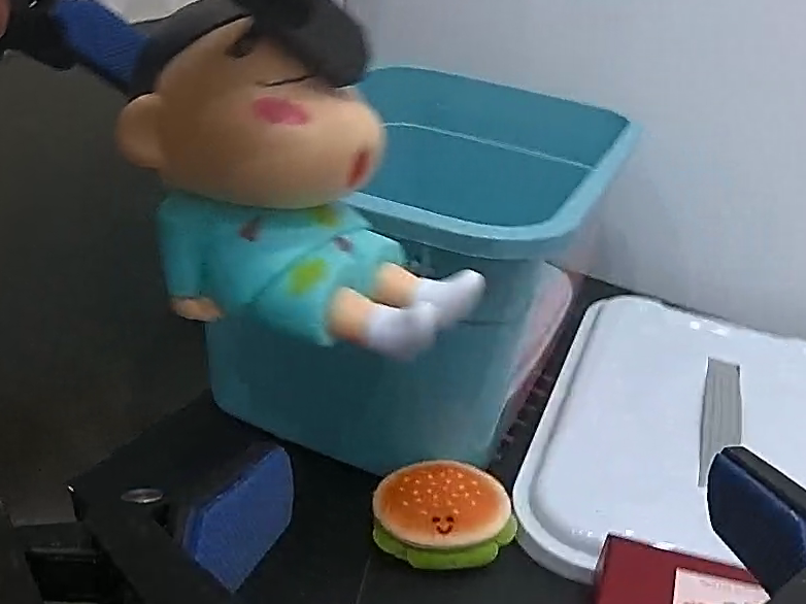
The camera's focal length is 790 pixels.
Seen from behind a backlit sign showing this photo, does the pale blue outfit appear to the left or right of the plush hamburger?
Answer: right
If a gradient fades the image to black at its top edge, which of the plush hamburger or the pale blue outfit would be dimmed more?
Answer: the pale blue outfit
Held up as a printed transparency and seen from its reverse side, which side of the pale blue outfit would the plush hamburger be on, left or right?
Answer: left
